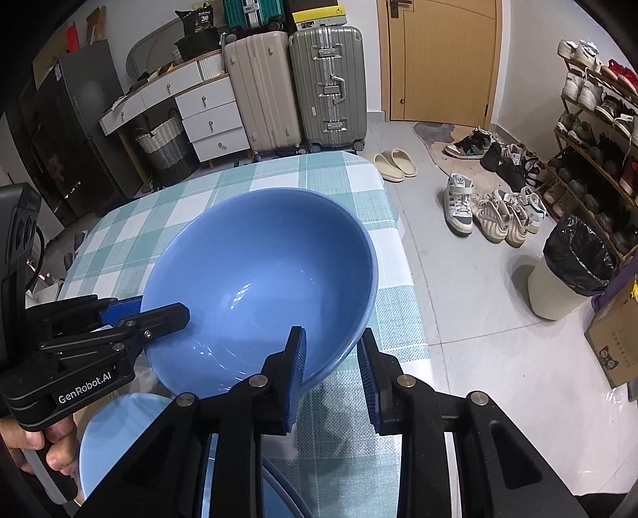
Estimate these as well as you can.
### For the spot at column 333, row 326 and the spot at column 461, row 238, whose distance to the camera is larger?
A. the spot at column 461, row 238 B. the spot at column 333, row 326
A

### Can you tell how far the spot at column 205, row 132 is from the camera?
A. 1072 mm B. 526 mm
A

### The spot at column 205, row 132 from the spot at column 365, row 142, distance?
A. 550 mm B. 319 mm C. 185 mm D. 948 mm
D

### depth from camera for the spot at column 365, row 142
A. 135 mm B. 615 mm C. 288 mm D. 1313 mm
D

### how far the spot at column 338, row 389 from the spot at column 409, row 131
A. 1703 mm B. 1024 mm
A

